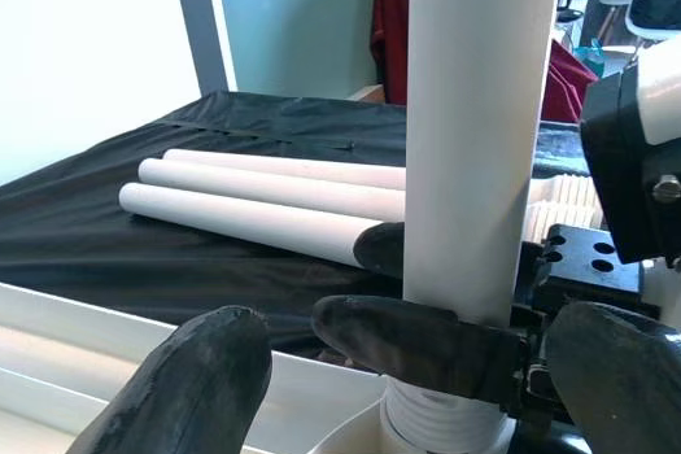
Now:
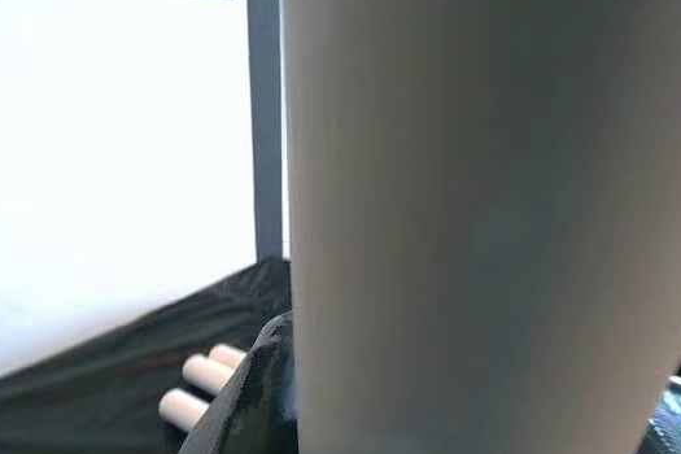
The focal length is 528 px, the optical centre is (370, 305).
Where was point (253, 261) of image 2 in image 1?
[199, 96]
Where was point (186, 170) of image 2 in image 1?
out of view
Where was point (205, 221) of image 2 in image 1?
[139, 54]
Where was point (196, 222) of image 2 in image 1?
[130, 55]
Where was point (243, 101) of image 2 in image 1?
out of view
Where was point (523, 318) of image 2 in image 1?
out of view
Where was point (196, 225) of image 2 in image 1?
[130, 58]
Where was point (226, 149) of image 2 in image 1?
out of view
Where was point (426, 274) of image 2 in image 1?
out of view
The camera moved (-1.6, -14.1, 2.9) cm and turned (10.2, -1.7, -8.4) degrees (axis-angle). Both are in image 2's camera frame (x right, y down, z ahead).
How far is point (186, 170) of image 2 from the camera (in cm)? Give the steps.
Match in image 1: out of view, so can't triangulate
Estimated depth ≈ 74.4 cm
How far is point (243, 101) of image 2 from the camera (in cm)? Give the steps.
Match in image 1: out of view, so can't triangulate
Estimated depth ≈ 81.1 cm
